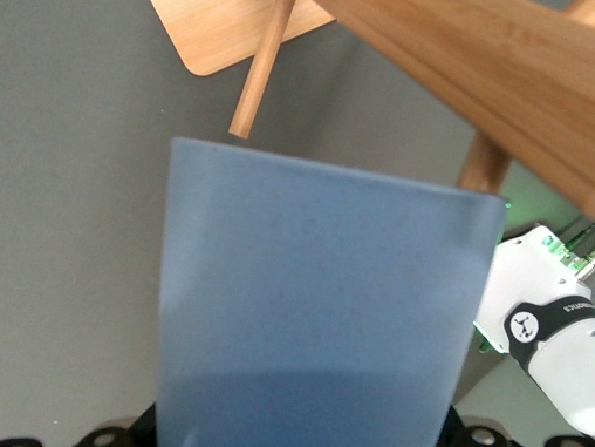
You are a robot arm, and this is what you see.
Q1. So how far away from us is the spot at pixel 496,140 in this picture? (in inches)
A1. 3.6 inches from the camera.

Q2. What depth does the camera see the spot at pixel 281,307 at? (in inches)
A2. It's 3.3 inches away.

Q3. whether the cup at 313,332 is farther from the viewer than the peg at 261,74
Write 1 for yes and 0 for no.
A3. 0

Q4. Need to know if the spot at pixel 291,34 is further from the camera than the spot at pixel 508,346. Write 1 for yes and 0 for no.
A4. 0

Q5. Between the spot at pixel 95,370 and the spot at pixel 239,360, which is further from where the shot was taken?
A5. Looks like the spot at pixel 95,370.

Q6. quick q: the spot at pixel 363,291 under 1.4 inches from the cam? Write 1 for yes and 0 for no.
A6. 0

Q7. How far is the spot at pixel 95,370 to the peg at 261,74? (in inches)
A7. I'd say 17.7 inches.

